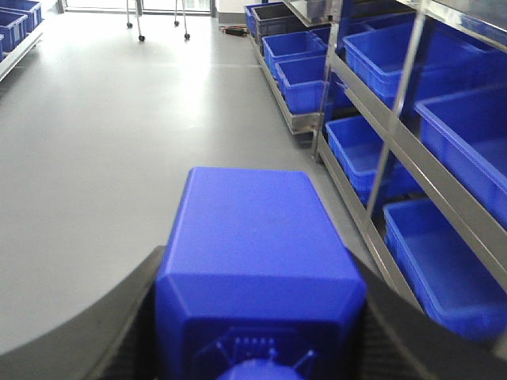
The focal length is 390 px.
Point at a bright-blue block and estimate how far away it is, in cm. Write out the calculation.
Pixel: (259, 280)
Endpoints: (158, 273), (358, 273)
Apparent size = 358 − 158 = 200 px
True size ≈ 4.5 cm
Depth = focal length × true size ÷ apparent size = 390 × 4.5 ÷ 200 = 8.8 cm
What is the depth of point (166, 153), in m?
2.073
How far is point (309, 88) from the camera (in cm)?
197.2
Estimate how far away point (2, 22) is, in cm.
279.7
